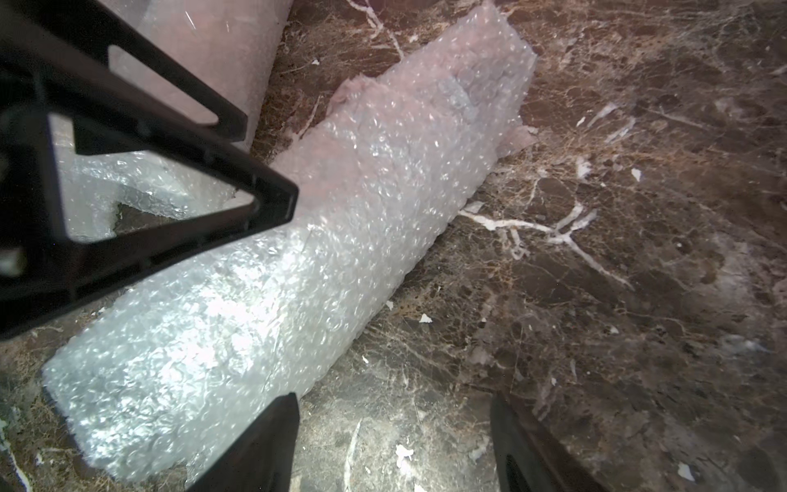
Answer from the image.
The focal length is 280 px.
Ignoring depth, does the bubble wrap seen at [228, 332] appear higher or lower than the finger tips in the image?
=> Higher.
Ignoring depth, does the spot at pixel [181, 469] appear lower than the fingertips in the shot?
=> Yes.
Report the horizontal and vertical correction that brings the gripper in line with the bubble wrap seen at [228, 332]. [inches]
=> Left: 2.8 in; up: 0.2 in.
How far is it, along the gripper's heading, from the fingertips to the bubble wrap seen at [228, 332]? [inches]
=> Approximately 1.1 in.
